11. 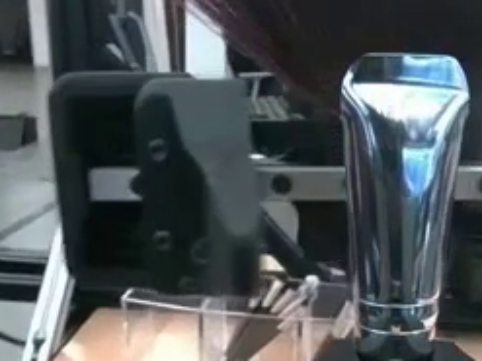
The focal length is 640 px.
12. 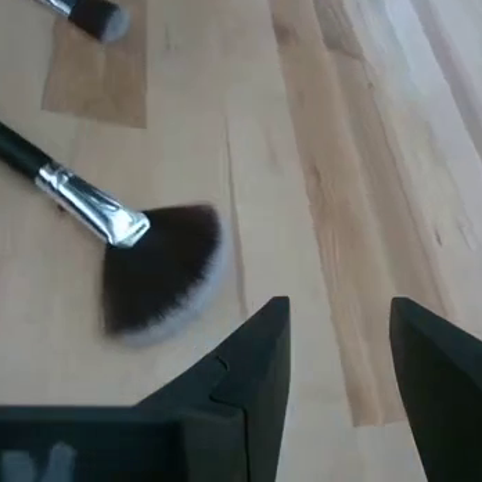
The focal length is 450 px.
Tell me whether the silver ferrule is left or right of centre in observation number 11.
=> right
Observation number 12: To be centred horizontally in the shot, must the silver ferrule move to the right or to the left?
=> right
